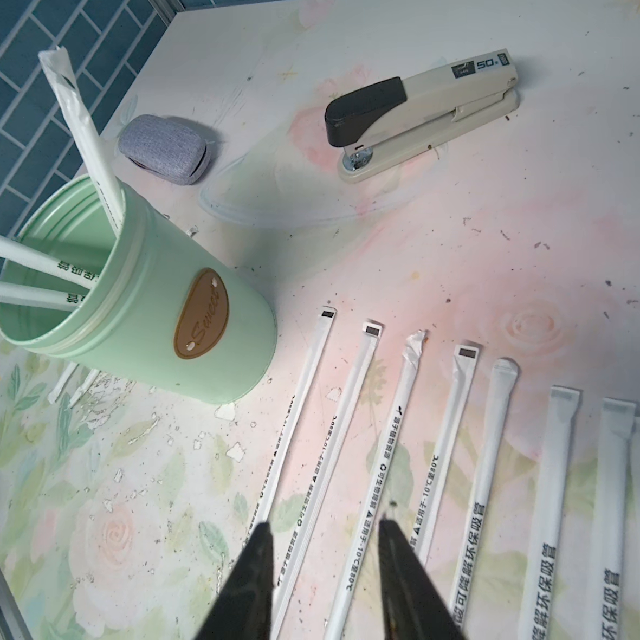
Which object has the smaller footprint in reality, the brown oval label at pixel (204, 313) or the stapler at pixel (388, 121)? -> The brown oval label
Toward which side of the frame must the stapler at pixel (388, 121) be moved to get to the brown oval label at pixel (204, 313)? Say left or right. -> Left
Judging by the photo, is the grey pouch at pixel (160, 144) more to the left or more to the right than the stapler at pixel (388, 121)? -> Left
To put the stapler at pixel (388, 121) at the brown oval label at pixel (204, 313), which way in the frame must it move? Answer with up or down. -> Down
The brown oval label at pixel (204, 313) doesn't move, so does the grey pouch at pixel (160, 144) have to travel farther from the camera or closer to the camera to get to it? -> Closer
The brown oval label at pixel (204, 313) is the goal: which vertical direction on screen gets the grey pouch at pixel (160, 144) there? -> Down
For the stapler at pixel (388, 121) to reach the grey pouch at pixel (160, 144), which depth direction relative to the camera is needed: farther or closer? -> Farther
